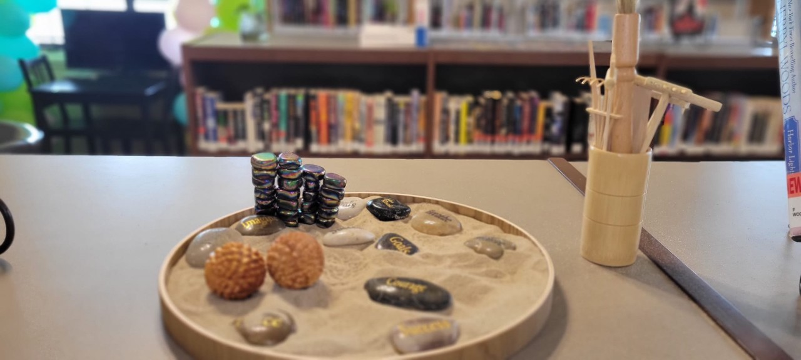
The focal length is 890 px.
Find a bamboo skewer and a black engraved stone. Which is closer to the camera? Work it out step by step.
Bamboo skewer: at (594, 88), depth ~ 68.0 cm
Black engraved stone: at (408, 294), depth ~ 61.8 cm
Compare the depths: 61.8 < 68.0
Closer to the camera: black engraved stone
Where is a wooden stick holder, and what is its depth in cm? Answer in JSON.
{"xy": [614, 205], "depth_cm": 69.5}
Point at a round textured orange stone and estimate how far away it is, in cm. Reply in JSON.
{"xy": [234, 270], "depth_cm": 60.9}
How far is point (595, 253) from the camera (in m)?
0.727
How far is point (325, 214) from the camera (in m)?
0.743
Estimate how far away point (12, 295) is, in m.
0.657
